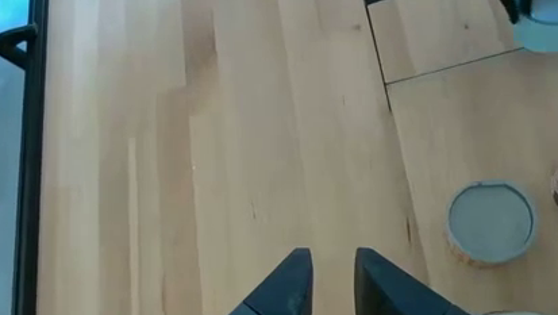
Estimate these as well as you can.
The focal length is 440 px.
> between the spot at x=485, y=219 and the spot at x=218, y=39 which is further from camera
spot at x=218, y=39
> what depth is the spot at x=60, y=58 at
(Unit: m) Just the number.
0.693
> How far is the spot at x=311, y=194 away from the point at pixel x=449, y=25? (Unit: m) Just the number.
0.245
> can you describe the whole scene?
the view is mostly a pale wooden surface made of strips in slightly different shades, with dark seams toward the upper right. a round object with a grey top sits on the right side, and parts of other objects are cut off at the right edge and corners. a black bar runs along the left side, and two dark gripper fingers poke in from the bottom.
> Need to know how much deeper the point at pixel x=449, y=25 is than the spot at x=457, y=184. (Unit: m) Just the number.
0.101
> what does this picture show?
a light wooden surface with a round grey-topped object on the right and dark gripper fingers at the bottom edge.
